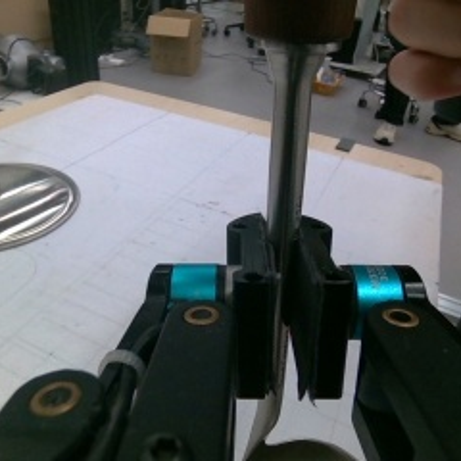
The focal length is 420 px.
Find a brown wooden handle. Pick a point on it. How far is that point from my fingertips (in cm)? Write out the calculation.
Where the fingertips would meet: at (270, 257), depth ≈ 11.4 cm
Brown wooden handle: at (289, 22), depth ≈ 7.7 cm
Ahead = object depth − fingertip depth = 7.7 − 11.4 = -3.7 cm
Right of the fingertips ≈ 0.0 cm
Down from the fingertips ≈ -4.6 cm
Total distance = √(ahead² + right² + down²) = √((-3.7)² + 0.0² + (-4.6)²) = 5.9 cm
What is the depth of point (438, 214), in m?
0.43
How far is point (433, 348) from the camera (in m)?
0.06
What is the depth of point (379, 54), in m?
3.32
